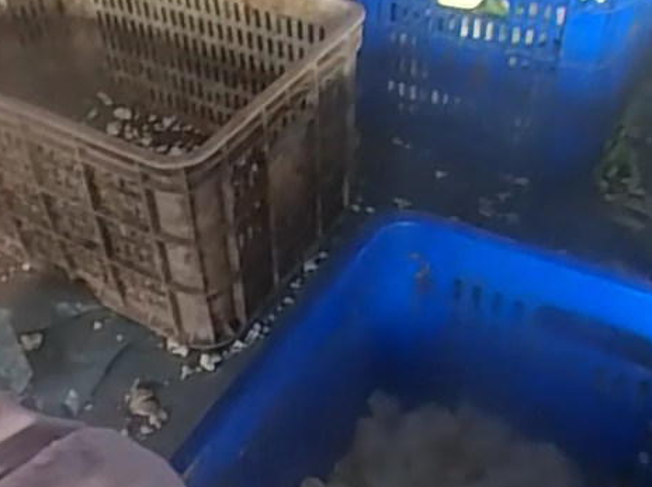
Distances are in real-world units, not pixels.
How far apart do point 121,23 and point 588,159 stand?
662mm

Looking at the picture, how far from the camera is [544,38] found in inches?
38.53

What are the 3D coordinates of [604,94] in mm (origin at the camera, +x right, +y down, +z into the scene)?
(329, -176, 988)

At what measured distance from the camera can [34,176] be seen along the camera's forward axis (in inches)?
34.35

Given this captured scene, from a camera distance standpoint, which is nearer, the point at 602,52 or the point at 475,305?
the point at 475,305

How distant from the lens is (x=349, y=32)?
0.879 meters

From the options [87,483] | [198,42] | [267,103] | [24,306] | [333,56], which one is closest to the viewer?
[87,483]

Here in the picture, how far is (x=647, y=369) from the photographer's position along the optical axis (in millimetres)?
605

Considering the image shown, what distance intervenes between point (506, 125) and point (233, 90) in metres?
0.361

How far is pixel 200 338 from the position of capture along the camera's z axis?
91.5 cm

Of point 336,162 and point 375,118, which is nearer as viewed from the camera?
point 336,162

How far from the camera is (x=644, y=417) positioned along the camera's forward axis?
0.636 meters

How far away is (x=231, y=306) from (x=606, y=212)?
46.9 cm

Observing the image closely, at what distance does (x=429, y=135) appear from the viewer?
1.121 m

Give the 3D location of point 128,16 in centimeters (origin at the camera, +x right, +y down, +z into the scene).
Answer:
(-27.6, -31.9, 113.2)

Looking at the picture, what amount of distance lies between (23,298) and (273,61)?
42.5cm

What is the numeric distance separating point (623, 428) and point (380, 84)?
0.605 m

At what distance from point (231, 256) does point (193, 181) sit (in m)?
0.126

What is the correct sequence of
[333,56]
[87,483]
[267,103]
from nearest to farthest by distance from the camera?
[87,483], [267,103], [333,56]

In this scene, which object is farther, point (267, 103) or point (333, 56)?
point (333, 56)

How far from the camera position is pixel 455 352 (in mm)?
694

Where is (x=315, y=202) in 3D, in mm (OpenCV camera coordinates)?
(-13, -49, 984)

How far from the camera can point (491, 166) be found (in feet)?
3.519
